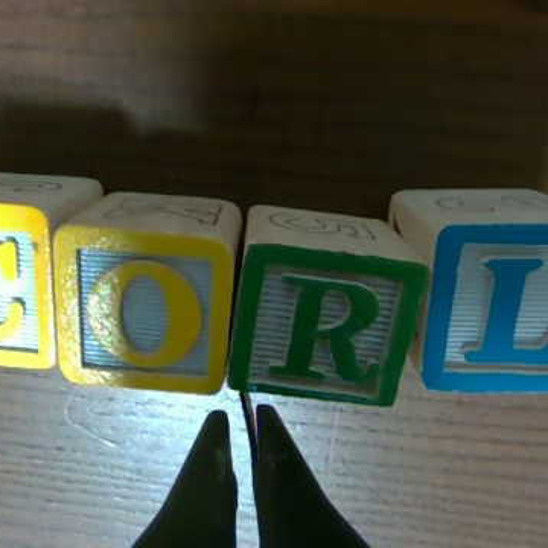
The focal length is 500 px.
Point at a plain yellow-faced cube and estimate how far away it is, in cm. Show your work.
Pixel: (146, 248)
Edges: (56, 284), (230, 297)
Span in pixels = √((230 - 56)² + (297 - 284)²) = 174 px
Physical span ≈ 3.0 cm
Depth = focal length × physical span / span in pixels = 500 × 3.0 / 174 = 8.6 cm
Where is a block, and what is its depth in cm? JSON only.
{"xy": [525, 251], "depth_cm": 7.6}
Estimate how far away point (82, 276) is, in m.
0.083
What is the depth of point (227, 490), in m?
0.069
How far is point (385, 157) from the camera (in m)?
0.103
